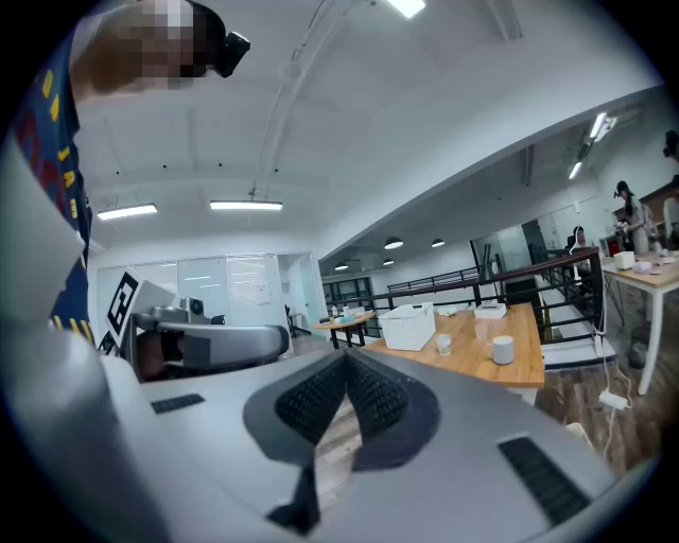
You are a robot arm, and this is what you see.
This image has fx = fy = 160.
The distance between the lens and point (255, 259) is 3.33 m.
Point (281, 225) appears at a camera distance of 3.77 m.
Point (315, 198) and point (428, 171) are 2.78 m apart.
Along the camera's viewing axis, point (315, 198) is 3.75 m out.
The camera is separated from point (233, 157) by 2.17 m.
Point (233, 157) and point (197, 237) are 1.87 m apart.
